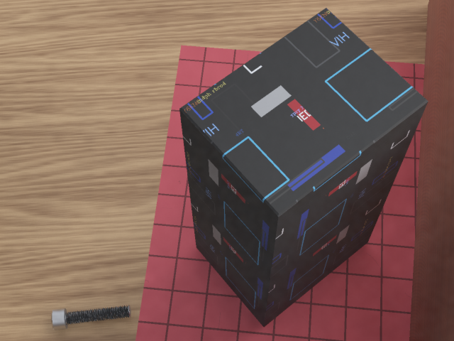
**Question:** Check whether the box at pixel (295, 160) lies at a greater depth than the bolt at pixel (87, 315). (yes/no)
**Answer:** No

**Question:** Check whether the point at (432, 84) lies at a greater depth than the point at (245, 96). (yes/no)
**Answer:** Yes

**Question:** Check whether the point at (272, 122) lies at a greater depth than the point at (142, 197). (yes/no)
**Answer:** No

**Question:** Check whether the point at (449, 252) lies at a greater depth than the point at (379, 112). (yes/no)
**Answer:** Yes

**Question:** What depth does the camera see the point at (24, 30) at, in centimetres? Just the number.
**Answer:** 57.4

